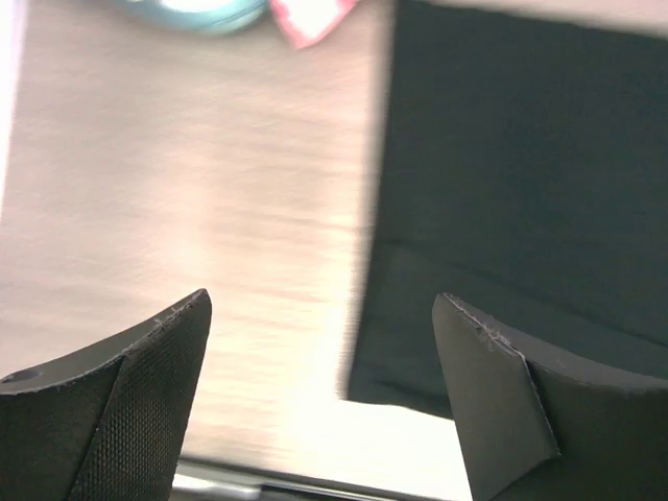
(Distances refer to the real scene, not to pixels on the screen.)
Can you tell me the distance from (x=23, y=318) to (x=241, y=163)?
0.802 ft

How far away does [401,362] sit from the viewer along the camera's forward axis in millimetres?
372

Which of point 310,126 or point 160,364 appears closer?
point 160,364

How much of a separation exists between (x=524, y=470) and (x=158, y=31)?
419mm

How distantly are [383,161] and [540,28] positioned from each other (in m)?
0.18

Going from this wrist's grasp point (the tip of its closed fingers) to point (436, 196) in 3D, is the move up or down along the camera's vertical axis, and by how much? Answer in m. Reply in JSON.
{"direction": "up", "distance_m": 0.069}

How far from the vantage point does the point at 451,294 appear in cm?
37.0

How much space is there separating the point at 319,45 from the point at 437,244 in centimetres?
20.7

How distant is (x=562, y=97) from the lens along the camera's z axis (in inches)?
14.40

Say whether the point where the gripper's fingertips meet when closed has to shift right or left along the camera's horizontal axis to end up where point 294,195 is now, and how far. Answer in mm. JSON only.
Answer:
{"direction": "left", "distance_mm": 33}

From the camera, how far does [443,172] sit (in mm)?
367

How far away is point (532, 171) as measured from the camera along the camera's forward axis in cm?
36.7

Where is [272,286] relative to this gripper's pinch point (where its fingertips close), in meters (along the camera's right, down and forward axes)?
(-0.053, 0.012, 0.221)

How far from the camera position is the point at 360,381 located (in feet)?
1.22

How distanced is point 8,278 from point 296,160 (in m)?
0.28

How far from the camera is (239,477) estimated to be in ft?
1.23

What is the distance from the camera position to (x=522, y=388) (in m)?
0.08

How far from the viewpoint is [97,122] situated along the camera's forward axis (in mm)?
364

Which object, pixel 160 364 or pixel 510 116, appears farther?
pixel 510 116

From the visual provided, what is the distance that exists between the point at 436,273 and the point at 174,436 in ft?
0.96

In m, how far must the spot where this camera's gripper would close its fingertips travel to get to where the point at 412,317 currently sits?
0.24

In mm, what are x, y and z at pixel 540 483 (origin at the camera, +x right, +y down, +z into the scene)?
(40, 45, 79)

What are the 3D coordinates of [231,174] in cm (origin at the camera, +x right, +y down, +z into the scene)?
(-9.3, -7.0, 36.7)

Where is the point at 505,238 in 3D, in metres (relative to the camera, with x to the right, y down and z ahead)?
(0.154, -0.013, 0.369)

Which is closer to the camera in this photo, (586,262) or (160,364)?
(160,364)
